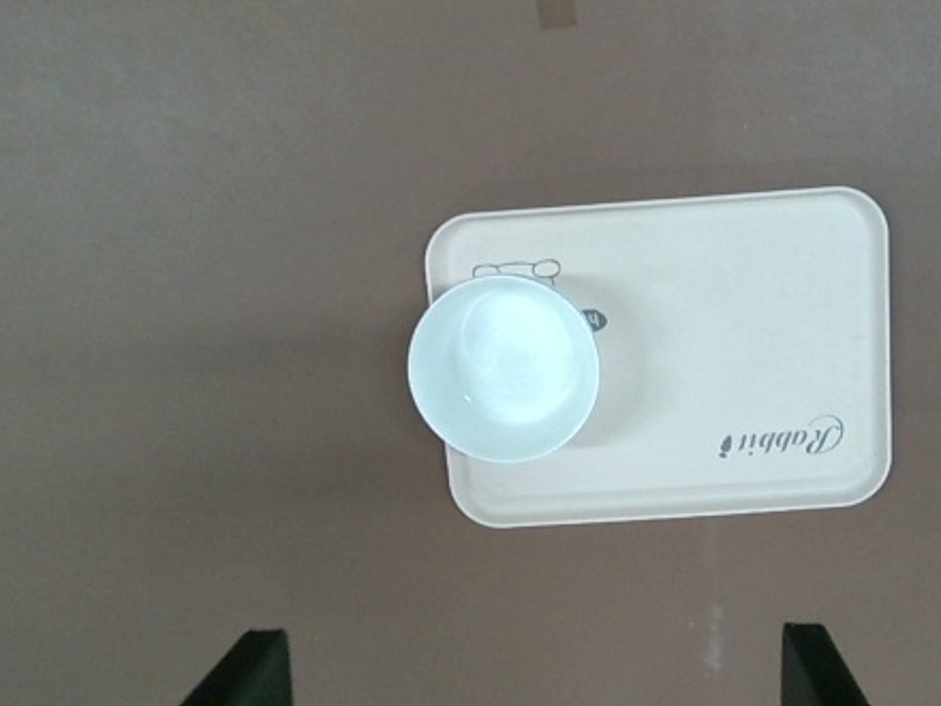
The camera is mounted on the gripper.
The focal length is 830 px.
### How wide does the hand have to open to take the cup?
11.8 centimeters wide.

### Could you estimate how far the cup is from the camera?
I'd say 55.5 centimeters.

